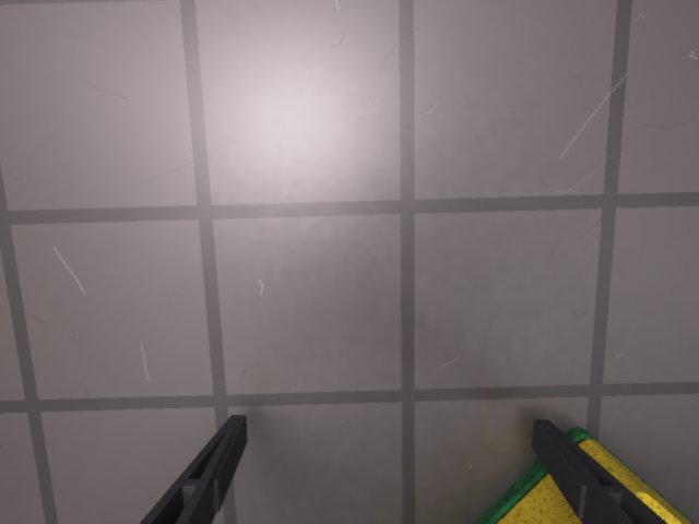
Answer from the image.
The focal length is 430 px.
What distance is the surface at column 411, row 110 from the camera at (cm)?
The surface at column 411, row 110 sits about 12.2 centimeters away.
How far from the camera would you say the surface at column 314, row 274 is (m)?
About 0.130 meters from the camera.
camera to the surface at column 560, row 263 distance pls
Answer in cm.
13.0 centimeters or so.
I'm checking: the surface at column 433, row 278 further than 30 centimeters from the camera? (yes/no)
No
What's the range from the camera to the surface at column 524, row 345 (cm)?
I'd estimate 13.4 centimeters.
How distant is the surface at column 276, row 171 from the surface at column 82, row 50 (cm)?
The distance is about 6.2 centimeters.
